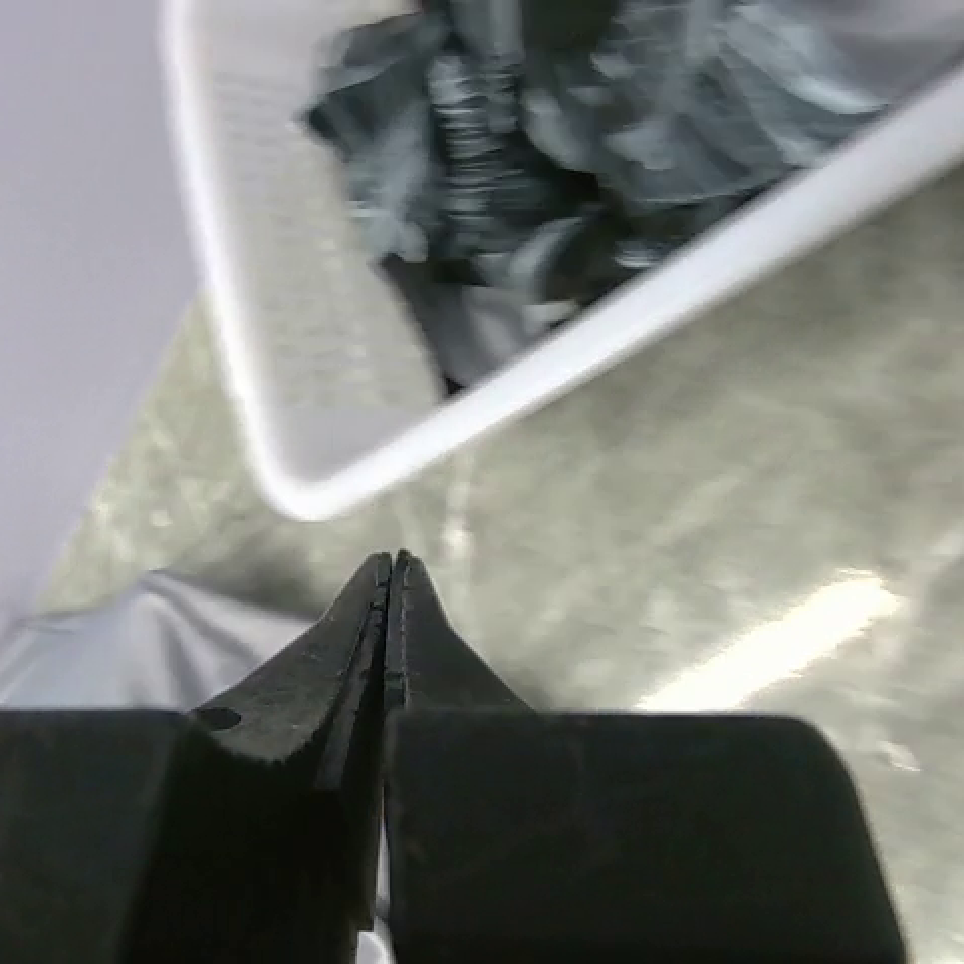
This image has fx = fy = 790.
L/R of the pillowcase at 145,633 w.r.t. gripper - left
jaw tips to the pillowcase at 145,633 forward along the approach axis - 16.2 cm
